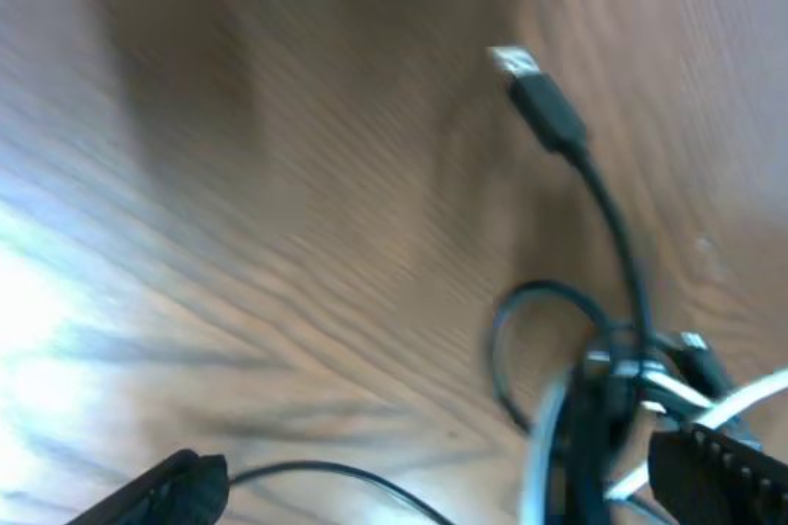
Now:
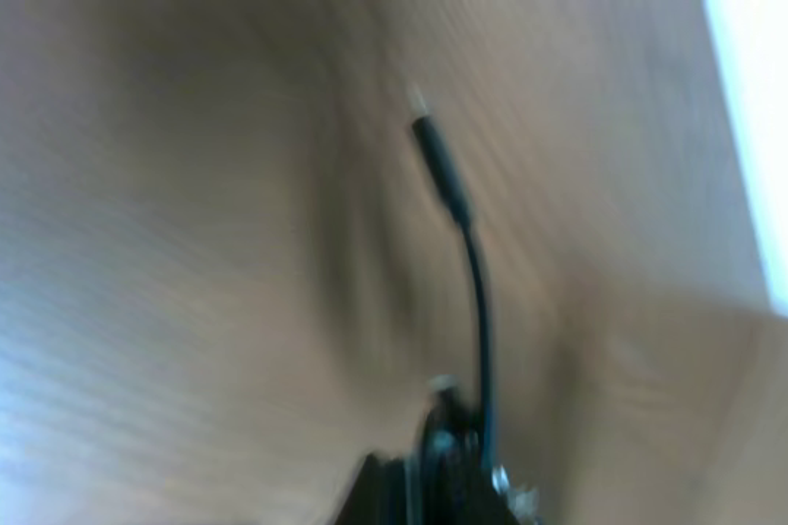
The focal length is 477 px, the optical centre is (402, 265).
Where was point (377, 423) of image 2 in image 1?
[415, 295]
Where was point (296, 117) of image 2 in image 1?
out of view
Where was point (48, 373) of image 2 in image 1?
[19, 129]
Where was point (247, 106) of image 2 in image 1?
out of view
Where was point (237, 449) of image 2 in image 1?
[252, 287]
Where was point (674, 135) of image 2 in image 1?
out of view
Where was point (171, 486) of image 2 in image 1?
[173, 313]
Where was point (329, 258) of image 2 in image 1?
[379, 67]
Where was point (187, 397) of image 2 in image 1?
[196, 206]
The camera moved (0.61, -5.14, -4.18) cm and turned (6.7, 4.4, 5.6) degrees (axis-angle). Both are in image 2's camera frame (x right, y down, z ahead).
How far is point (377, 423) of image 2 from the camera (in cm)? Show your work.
In image 1: (415, 295)
Lens distortion: small
Without the rotation = (415, 295) rotated by (-6.7, -4.4, -5.6) degrees = (384, 352)
Shift in y = 352 - 423 = -71 px
Pixels from centre = 352 - 265 = 87 px
Depth = (focal length * move down - pixels from centre * move ahead) / shift = (477 * (-5.14) - 87 * (-4.18)) / (-71) = (-2451.78 - (-363.66)) / (-71) = -2088.12 / (-71) = 29.4 cm
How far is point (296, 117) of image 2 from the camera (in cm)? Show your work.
In image 1: out of view, so can't triangulate
Depth ≈ 20.9 cm
